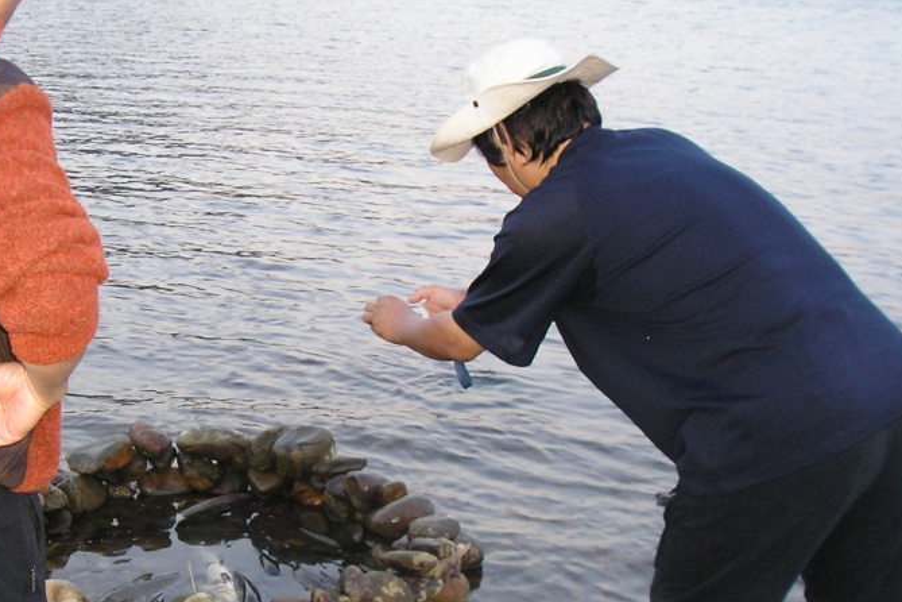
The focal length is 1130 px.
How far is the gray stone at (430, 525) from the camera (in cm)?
558.6
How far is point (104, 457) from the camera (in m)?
5.926
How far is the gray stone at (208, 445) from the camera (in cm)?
610.5
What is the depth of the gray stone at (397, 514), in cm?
574.2
